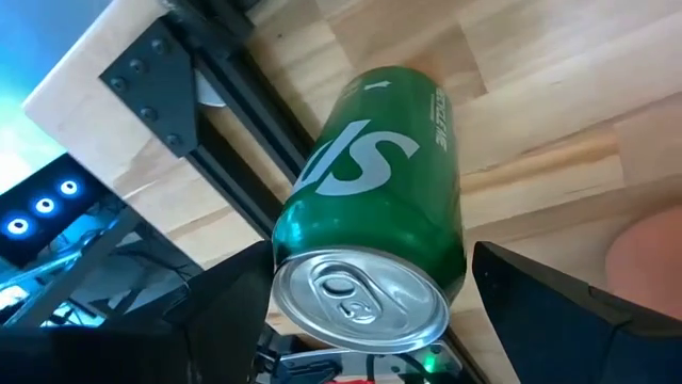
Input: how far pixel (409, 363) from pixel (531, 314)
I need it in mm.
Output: 269 millimeters.
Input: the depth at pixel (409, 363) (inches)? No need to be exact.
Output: 12 inches.
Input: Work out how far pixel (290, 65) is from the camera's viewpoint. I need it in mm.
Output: 187 millimeters.
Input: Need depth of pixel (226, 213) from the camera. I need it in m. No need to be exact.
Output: 0.28 meters.
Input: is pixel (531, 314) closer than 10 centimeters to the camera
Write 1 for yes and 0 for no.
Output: 1
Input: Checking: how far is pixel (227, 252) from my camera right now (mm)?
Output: 312 millimeters.
